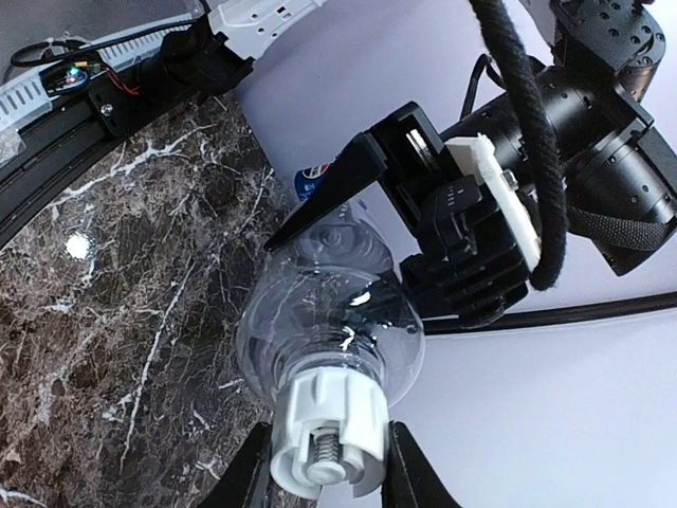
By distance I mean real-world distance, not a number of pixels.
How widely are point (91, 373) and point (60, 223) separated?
0.503 feet

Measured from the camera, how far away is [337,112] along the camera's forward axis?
587mm

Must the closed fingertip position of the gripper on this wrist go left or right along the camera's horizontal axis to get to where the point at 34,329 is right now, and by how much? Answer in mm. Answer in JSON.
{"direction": "left", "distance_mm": 273}

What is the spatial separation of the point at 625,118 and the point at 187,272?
1.533ft

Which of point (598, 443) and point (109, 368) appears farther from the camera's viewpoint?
point (598, 443)

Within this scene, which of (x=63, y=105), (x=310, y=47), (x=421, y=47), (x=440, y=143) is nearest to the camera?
(x=440, y=143)

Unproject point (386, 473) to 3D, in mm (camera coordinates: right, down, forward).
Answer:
(15, 56, 81)

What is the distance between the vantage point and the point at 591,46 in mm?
133

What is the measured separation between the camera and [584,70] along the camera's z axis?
0.15 meters

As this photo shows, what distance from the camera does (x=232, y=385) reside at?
0.48 metres

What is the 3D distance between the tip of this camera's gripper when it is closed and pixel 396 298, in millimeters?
58

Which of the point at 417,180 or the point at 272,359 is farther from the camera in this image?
the point at 417,180

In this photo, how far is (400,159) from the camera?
0.527 feet

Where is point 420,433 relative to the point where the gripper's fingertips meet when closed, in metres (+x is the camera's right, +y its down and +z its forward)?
(0.198, 0.334, 0.610)

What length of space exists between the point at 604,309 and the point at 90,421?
0.99m

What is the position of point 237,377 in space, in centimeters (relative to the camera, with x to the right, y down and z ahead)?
(-13.3, 17.8, 49.6)

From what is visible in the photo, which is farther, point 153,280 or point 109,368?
point 153,280

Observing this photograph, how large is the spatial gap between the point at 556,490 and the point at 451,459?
0.23 metres

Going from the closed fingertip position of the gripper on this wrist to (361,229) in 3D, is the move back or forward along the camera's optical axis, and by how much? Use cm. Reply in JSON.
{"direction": "forward", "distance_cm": 7.0}

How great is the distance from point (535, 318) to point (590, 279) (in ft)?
0.55

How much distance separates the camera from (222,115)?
0.53 metres

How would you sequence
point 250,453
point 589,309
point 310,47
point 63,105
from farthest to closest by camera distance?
point 589,309 > point 310,47 > point 63,105 > point 250,453

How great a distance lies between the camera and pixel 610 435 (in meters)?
0.50

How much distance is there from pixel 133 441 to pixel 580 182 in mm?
457

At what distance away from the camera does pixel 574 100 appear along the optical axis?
0.487 feet

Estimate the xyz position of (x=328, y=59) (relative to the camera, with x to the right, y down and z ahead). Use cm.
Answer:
(0.0, -31.4, 52.7)

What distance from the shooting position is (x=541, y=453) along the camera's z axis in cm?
55.4
